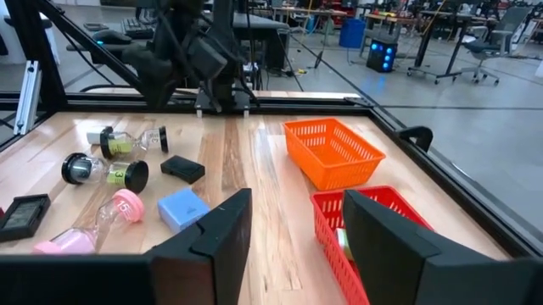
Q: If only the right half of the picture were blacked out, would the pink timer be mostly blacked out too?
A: no
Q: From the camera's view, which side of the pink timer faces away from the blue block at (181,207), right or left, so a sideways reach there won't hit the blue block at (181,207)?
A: left
